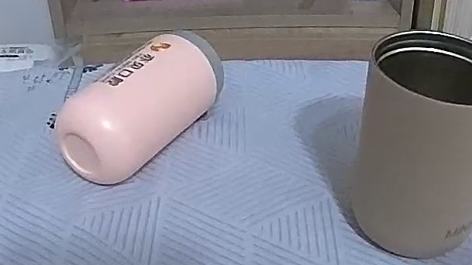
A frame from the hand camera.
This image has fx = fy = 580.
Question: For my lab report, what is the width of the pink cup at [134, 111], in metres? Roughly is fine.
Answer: ~0.06 metres

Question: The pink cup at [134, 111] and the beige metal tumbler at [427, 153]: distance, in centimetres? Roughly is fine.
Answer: ~17 centimetres

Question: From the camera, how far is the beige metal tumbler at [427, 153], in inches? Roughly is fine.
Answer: ~10 inches

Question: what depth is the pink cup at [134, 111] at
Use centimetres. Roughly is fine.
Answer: ~33 centimetres

